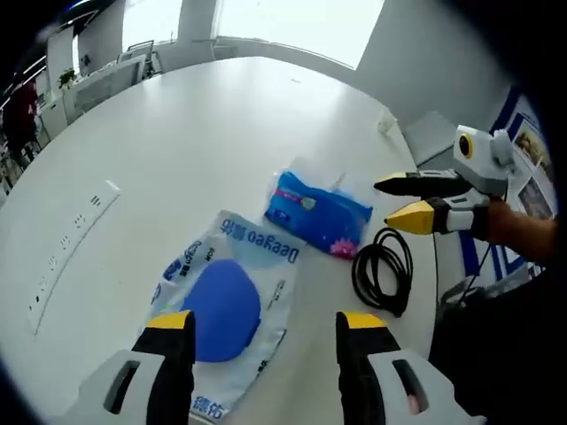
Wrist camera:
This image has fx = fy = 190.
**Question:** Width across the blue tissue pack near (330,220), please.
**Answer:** 7.2 centimeters, roughly.

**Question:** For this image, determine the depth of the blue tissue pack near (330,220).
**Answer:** I'd estimate 23.7 centimeters.

